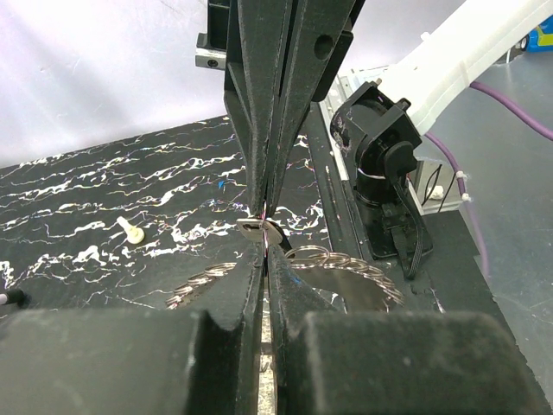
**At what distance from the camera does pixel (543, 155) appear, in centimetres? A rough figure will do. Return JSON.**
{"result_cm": 44}

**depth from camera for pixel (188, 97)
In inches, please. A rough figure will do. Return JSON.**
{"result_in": 25}

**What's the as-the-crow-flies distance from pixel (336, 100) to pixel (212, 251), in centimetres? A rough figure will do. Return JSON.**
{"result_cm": 34}

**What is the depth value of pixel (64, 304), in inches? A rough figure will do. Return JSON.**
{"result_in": 18}

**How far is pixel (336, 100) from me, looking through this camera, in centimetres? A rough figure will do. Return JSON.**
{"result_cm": 59}

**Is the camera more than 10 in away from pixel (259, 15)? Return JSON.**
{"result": false}

